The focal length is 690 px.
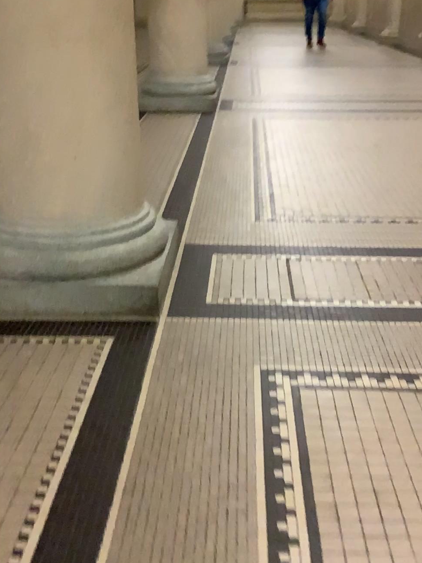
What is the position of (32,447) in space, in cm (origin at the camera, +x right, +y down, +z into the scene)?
(-41, 38, 162)

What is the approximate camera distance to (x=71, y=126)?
215 cm

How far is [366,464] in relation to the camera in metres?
1.56

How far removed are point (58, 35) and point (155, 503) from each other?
1.37 metres

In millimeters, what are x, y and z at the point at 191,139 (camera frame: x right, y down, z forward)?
(-132, -972, 4707)

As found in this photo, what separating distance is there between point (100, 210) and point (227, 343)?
63 cm

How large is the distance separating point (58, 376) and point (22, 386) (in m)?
0.10

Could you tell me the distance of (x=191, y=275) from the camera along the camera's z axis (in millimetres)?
2582

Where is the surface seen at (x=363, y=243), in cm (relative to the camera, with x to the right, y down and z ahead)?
(65, -16, 292)

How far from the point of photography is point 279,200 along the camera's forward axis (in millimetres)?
3510

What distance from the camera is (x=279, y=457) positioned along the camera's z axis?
1.58 m

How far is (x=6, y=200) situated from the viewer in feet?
7.47

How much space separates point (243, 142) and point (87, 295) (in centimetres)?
269

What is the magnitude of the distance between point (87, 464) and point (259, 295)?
1.02 metres

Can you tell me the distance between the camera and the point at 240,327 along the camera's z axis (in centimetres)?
218

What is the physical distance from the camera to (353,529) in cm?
137

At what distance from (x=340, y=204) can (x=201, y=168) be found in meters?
0.98

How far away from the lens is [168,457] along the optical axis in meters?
1.58
